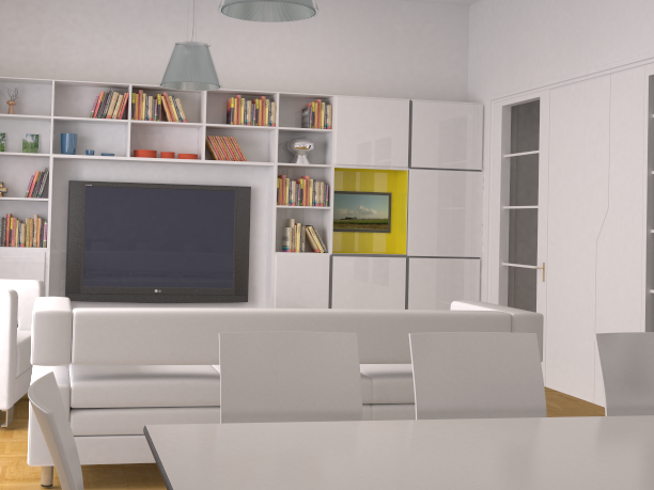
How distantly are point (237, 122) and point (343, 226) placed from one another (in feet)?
4.75

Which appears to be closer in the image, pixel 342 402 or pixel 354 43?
pixel 342 402

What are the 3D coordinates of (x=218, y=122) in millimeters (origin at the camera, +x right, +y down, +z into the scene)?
(-1007, -1141, 8712)

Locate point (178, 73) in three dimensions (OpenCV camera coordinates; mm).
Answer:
(-1031, -1200, 6505)

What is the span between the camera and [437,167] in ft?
29.6

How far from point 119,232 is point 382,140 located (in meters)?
2.57

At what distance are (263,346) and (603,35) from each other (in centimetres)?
502

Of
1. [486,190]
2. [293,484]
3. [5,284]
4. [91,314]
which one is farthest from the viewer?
[486,190]

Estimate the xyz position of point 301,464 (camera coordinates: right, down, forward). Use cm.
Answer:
(-6, 52, 228)

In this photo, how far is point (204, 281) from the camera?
864cm

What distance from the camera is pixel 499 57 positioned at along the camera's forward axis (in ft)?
29.0

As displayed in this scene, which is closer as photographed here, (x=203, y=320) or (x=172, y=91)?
(x=203, y=320)

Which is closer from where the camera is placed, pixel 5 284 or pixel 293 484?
pixel 293 484

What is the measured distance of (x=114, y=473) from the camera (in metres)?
4.80

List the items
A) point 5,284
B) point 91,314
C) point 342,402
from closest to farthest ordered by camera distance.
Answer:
point 342,402
point 91,314
point 5,284

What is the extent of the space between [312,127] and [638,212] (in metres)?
3.13

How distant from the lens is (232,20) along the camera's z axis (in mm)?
8807

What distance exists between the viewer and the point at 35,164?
8261 mm

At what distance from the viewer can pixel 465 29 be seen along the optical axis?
947 centimetres

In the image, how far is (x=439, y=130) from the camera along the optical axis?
9.01m

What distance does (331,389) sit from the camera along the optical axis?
3.17 m

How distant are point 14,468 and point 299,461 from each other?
9.85 ft

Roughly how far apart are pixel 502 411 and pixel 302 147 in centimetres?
560
